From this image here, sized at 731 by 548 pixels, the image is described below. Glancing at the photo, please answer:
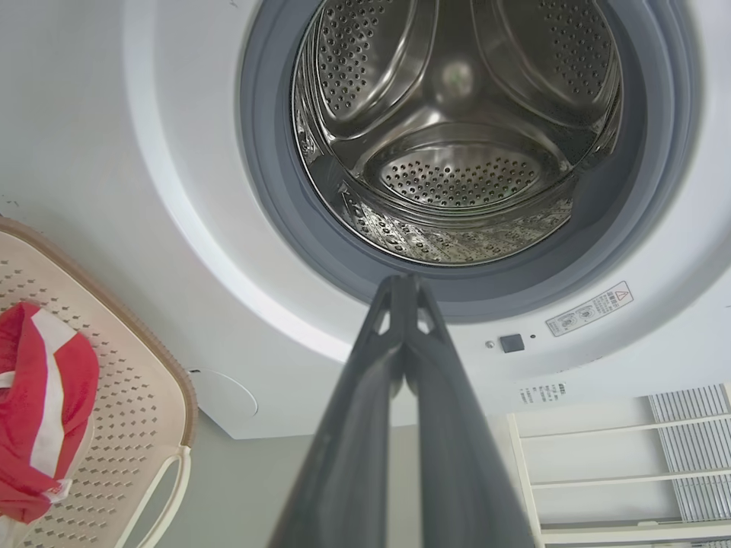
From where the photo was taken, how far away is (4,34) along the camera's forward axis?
0.30m

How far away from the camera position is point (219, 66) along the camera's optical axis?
0.972 feet

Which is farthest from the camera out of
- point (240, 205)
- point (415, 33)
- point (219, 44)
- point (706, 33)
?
point (415, 33)

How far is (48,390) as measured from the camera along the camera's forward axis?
34.7cm

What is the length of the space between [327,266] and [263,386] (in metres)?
0.21

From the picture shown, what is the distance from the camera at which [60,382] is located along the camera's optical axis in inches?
14.16

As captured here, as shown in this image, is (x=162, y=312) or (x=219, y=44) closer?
(x=219, y=44)

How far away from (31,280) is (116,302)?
2.87 inches

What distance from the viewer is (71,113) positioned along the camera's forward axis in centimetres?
33.0

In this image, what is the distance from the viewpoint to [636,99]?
24.1cm

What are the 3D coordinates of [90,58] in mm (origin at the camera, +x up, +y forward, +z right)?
(164, 296, -208)

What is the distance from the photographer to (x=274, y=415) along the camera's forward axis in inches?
21.49

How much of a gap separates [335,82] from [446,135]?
0.21m

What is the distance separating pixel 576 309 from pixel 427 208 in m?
0.43

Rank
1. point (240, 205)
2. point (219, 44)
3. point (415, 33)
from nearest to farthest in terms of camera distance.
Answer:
point (219, 44) → point (240, 205) → point (415, 33)

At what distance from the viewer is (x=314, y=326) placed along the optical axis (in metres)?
0.44

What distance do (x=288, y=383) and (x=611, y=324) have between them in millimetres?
376

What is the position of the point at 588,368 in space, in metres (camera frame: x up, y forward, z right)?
(-0.097, 0.360, 0.226)

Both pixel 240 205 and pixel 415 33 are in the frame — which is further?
pixel 415 33

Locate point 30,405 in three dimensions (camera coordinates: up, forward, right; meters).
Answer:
(-0.109, 0.336, -0.278)

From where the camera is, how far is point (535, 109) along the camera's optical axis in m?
0.58

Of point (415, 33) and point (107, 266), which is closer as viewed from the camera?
point (107, 266)

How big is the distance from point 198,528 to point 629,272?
65.0 centimetres
